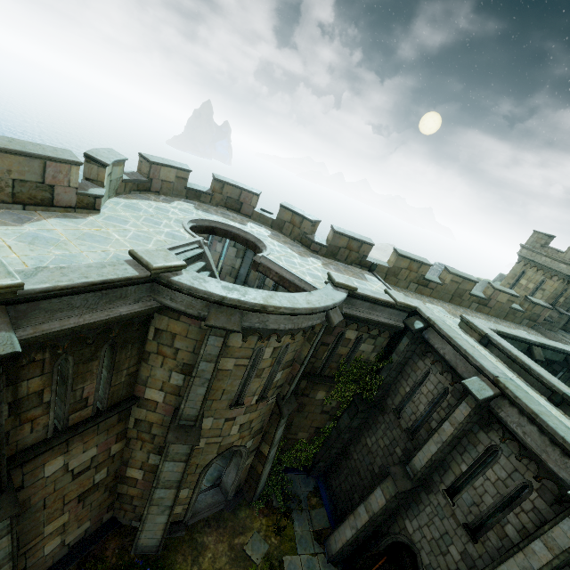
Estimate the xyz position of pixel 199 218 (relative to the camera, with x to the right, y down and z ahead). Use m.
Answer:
(-3.58, -2.79, 12.00)

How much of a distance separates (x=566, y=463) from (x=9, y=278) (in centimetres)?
1204

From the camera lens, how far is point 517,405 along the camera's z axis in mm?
7918

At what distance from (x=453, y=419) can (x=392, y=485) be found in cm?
358

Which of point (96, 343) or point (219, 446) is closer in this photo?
point (96, 343)

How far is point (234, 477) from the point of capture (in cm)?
1180

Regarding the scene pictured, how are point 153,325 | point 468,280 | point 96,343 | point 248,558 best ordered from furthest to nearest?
point 468,280 > point 248,558 > point 153,325 > point 96,343

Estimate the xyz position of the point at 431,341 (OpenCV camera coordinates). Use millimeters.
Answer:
(5695, 2198, 11078)

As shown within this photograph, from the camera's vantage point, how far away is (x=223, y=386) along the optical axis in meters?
8.84

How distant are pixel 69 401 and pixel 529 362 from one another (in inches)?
590

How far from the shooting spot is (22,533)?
7.46 m

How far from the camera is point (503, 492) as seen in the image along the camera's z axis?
7.97 m

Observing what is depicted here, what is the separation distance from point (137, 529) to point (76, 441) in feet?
18.8

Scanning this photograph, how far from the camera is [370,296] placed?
11180 millimetres

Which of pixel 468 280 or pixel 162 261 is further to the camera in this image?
pixel 468 280

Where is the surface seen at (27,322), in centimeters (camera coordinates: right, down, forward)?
(-454, 67, 502)

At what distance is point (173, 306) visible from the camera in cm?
708

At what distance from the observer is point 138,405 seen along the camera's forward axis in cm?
882

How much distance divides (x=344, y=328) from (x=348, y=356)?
72.3 inches

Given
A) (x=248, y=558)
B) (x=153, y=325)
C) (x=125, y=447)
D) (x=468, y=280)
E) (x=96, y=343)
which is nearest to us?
(x=96, y=343)

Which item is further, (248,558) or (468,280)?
(468,280)

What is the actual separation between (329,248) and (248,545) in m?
13.0

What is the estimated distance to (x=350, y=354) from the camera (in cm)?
1296
